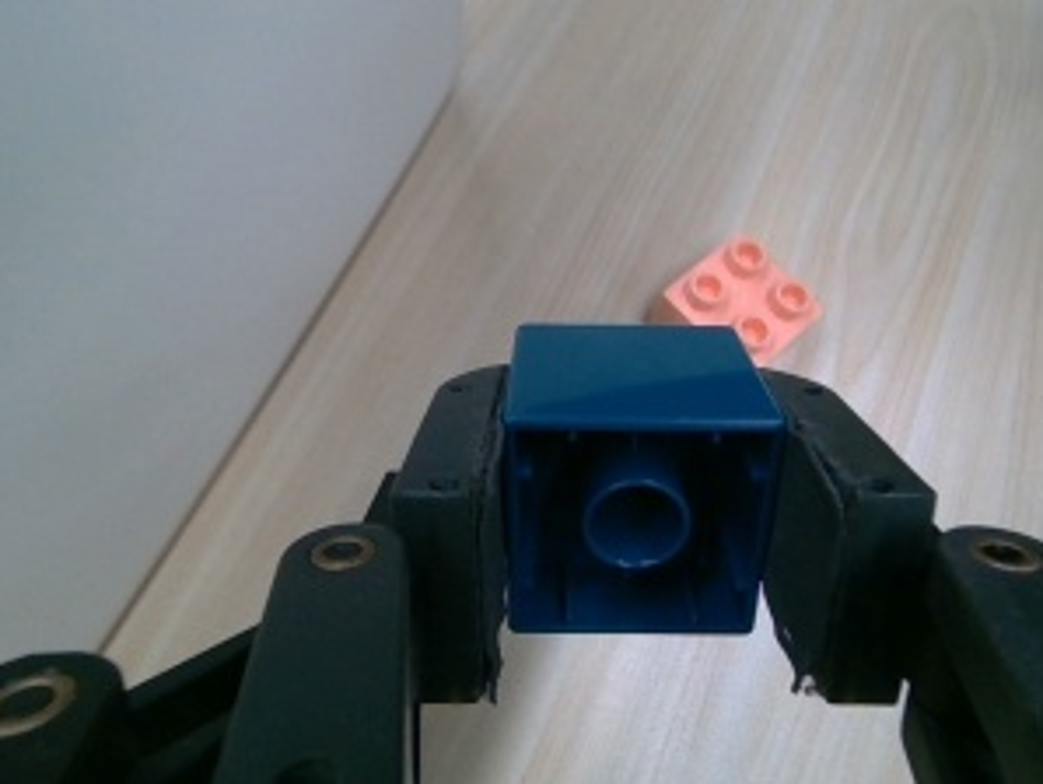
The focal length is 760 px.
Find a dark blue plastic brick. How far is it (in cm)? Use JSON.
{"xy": [642, 407], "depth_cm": 8.1}
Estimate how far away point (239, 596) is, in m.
0.17
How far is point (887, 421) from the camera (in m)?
0.21
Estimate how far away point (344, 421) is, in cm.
19.3
